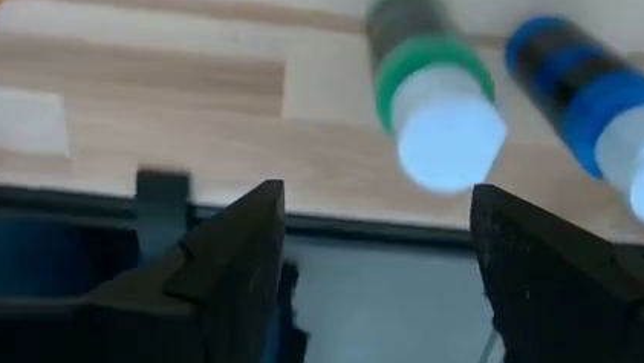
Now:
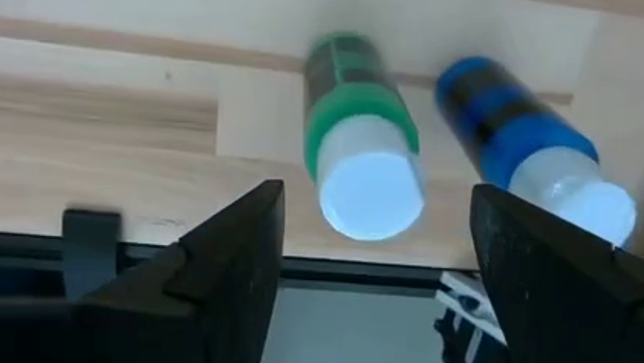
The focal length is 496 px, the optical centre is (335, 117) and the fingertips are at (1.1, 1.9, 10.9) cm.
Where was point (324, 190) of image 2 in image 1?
[401, 143]
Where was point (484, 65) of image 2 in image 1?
[558, 24]
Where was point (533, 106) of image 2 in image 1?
[616, 64]
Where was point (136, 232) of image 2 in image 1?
[205, 193]
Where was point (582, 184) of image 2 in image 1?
out of view
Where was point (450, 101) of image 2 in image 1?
[523, 62]
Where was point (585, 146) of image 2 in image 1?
out of view
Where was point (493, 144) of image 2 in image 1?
[576, 103]
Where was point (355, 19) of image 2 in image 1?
out of view
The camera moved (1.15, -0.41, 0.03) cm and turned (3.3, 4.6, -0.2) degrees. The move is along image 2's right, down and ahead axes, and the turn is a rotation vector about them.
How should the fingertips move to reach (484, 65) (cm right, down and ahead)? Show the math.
Same point in image 1: (558, 24)
Lens distortion: small, but the shift is too small to rely on once the turn is undone
Estimated depth ≈ 20.8 cm
Right of the camera = (x − centre x) × depth ÷ focal length = (484 − 335) × 20.8 ÷ 496 = 6.2 cm
Down from the camera = (y − centre y) × depth ÷ focal length = (65 − 117) × 20.8 ÷ 496 = -2.2 cm
Offset = (right, down, depth) − fingertips = (6.2, -2.2, 20.8) − (1.1, 1.9, 10.9) = (5.1, -4.1, 9.9) cm
Would closing now pinch that exact spot? no
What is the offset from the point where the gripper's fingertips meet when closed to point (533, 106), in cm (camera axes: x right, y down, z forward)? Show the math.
Same point in image 1: (616, 64)
Lens distortion: small
Without the rotation = (616, 64) rotated by (-3.3, -4.6, 0.2) degrees = (565, 95)
Parallax in x = 565 − 533 = 32 px
Pixels from centre = 565 − 335 = 230 px
Depth = (focal length × move right − pixels from centre × move ahead) ÷ parallax = (496 × 1.15 − 230 × 0.03) ÷ 32 = (570.4 − 6.9) ÷ 32 = 563.5 ÷ 32 = 17.6 cm
Right of the camera = (x − centre x) × depth ÷ focal length = (533 − 335) × 17.6 ÷ 496 = 7.0 cm
Down from the camera = (y − centre y) × depth ÷ focal length = (106 − 117) × 17.6 ÷ 496 = -0.4 cm
Offset = (right, down, depth) − fingertips = (7.0, -0.4, 17.6) − (1.1, 1.9, 10.9) = (5.9, -2.3, 6.7) cm
Would closing now pinch that exact spot? no
